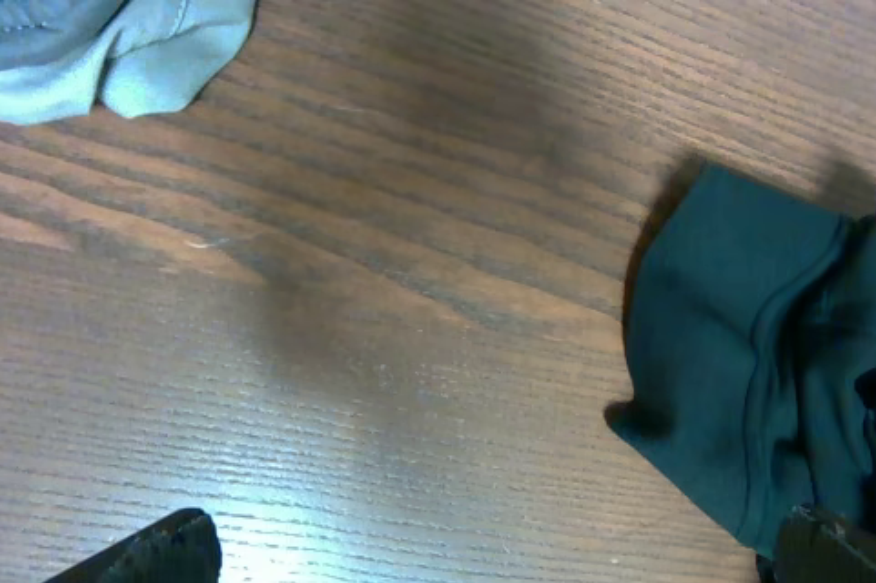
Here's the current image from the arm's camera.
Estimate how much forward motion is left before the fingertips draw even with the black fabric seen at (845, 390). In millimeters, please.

133 mm from the fingertips.

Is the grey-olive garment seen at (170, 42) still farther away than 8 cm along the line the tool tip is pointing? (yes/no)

yes

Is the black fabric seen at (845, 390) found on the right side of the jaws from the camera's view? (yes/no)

yes

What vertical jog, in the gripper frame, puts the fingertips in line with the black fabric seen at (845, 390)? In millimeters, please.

You'd move 56 mm down.

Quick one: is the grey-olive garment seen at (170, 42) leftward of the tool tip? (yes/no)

yes

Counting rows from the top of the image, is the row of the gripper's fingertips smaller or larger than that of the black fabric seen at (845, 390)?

The row number is larger for the gripper's fingertips.

